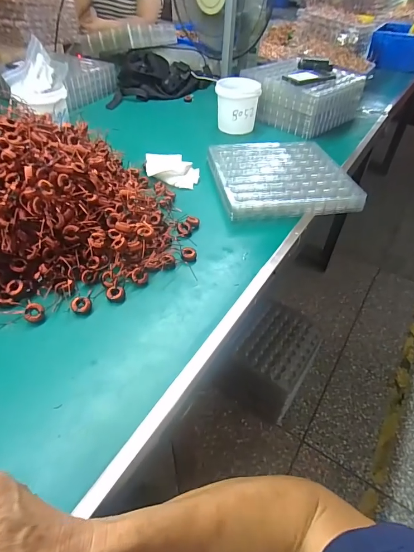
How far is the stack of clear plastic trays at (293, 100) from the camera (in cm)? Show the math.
Edges: (240, 75), (359, 105)
Actual size ≈ 39.9 cm
Apparent size = √((359 - 240)² + (105 - 75)²) = 123 px
Focal length ≈ 340 px
Distance = focal length × actual size / apparent size = 340 × 39.9 / 123 = 110.3 cm
